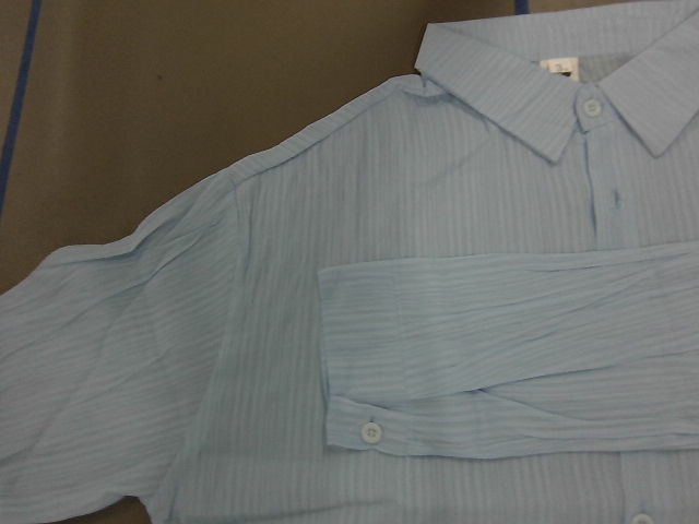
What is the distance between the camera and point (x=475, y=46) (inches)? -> 14.2 inches
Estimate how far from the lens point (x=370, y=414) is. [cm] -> 30.6 centimetres
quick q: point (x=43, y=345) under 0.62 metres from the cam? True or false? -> true
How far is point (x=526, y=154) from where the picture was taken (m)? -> 0.341 metres
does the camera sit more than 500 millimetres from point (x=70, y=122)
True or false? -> false
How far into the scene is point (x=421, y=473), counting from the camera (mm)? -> 297 millimetres
